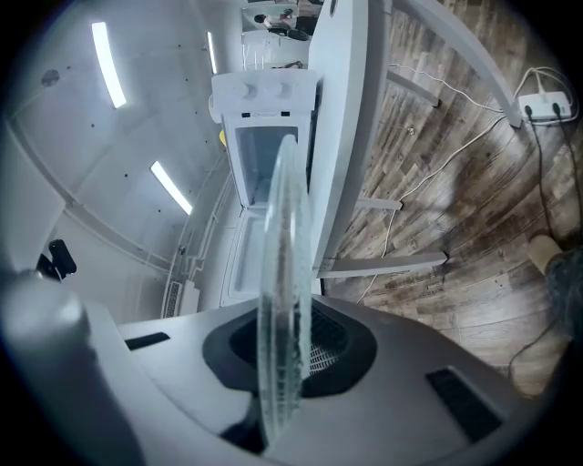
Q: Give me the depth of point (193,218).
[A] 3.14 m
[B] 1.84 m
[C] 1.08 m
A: [A] 3.14 m
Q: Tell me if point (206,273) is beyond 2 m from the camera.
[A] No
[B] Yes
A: [B] Yes
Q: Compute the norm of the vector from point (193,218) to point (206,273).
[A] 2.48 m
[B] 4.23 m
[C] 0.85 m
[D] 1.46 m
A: [D] 1.46 m
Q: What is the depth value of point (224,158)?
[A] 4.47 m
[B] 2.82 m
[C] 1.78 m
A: [A] 4.47 m
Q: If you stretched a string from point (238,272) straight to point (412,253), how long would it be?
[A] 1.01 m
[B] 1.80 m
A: [A] 1.01 m
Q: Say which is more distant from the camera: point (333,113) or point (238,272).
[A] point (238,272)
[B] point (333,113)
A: [A] point (238,272)
